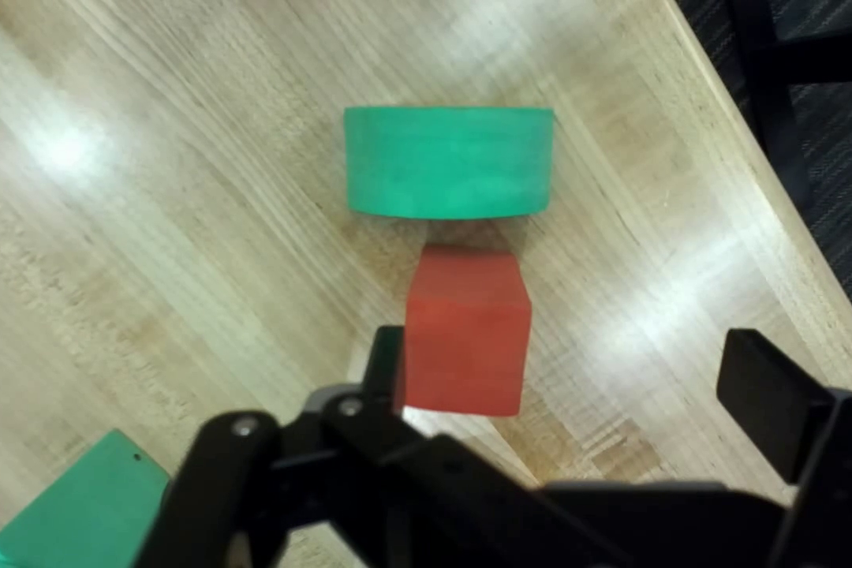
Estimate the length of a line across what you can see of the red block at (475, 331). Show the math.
Actual span ≈ 3.6 cm
Endpoints: (406, 324), (527, 337)
Apparent span = √((527 - 406)² + (337 - 324)²) = 122 px
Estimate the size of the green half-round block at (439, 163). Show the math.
Actual span ≈ 7.6 cm
Endpoints: (347, 163), (551, 163)
Apparent span = 551 - 347 = 204 px
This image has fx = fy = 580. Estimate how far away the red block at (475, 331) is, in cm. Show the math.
Depth = focal length · actual span / apparent span = 580 · 3.6 / 122 = 17.1 cm
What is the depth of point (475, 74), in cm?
22.4
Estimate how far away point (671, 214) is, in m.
0.237
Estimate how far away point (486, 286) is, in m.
0.185
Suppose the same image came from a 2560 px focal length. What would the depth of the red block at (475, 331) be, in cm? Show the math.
Depth = focal length · actual span / apparent span = 2560 · 3.6 / 122 = 75.5 cm
